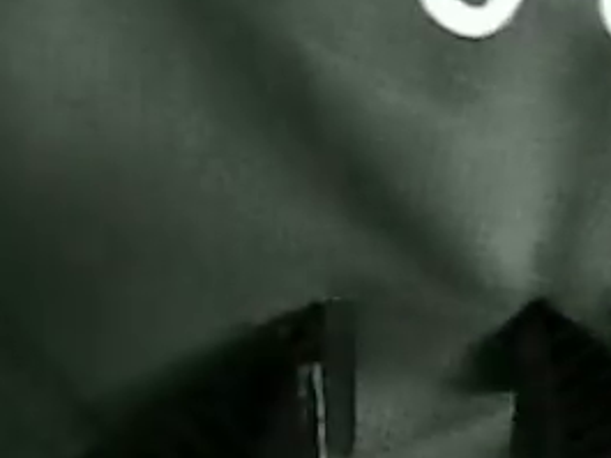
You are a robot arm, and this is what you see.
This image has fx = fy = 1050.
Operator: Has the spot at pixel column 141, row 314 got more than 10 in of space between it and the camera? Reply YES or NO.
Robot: NO
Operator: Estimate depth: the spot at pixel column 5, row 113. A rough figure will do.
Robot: roughly 4 in
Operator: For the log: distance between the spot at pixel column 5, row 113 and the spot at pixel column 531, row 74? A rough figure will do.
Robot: roughly 2 in
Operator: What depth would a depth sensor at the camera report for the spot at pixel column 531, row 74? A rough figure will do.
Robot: roughly 4 in
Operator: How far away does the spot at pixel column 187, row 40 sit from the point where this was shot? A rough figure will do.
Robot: roughly 4 in
